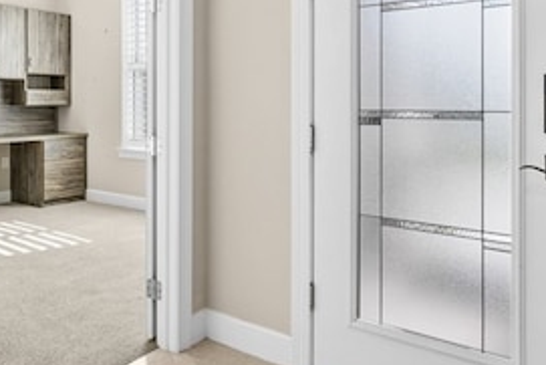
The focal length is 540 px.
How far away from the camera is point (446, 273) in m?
1.98

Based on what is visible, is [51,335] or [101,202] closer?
[51,335]

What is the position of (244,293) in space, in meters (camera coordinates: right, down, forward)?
(-0.14, 0.47, 2.48)

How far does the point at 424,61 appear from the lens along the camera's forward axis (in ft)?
6.26

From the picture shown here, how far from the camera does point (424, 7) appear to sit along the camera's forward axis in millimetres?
1873

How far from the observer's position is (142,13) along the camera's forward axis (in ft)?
18.7

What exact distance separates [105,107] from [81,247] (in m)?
2.24

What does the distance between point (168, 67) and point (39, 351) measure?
55.0 inches

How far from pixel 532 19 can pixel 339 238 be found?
40.5 inches

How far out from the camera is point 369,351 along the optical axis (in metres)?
2.16

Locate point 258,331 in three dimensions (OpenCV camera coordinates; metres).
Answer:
(-0.07, 0.62, 2.44)

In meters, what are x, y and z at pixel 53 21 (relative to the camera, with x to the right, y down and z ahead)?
(-2.59, -1.89, 5.91)

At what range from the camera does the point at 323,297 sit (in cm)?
225

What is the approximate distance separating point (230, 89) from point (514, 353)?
4.74 ft

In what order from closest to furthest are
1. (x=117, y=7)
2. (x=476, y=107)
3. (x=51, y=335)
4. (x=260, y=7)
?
(x=476, y=107), (x=260, y=7), (x=51, y=335), (x=117, y=7)

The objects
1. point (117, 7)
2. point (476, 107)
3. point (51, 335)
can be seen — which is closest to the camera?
point (476, 107)

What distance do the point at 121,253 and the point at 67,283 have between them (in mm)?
773

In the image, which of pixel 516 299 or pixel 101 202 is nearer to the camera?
pixel 516 299

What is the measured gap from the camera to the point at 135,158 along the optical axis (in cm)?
580

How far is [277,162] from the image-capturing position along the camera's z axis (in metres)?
2.31

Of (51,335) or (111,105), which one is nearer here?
(51,335)

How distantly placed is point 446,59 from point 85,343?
1998 mm

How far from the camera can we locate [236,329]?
8.23 feet
